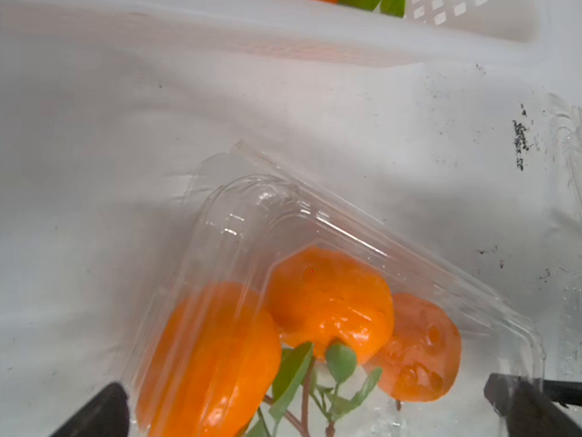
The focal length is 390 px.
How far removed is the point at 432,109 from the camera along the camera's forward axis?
0.310 meters

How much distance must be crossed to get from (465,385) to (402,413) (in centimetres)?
6.6

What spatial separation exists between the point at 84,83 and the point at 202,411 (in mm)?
146

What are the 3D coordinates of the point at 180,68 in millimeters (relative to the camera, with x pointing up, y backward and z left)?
(76, -209, 59)

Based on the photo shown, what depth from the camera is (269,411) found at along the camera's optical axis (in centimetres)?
20.3

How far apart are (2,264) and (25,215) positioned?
0.065ft

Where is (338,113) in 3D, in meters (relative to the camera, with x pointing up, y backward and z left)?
(0.068, -0.261, -0.033)

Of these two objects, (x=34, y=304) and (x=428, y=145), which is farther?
(x=428, y=145)

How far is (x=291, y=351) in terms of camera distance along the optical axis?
18.8 cm

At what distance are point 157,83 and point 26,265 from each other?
0.320 ft

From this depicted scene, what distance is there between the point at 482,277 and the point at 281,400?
8.23 inches

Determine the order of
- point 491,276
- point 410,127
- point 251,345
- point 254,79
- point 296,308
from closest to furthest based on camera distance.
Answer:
point 251,345, point 296,308, point 254,79, point 410,127, point 491,276

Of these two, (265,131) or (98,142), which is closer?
(98,142)

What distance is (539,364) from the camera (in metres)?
0.351

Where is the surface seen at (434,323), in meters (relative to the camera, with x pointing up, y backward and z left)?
(-0.055, -0.225, -0.082)

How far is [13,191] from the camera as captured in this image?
17.2cm

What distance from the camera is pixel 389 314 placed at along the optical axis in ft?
0.634

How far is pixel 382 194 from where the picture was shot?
275 millimetres

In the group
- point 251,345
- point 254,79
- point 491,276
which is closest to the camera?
point 251,345

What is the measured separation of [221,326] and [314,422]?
10.5cm

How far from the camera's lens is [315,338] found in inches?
7.26

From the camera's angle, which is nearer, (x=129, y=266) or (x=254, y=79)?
(x=129, y=266)

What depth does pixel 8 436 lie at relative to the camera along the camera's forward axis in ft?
0.551
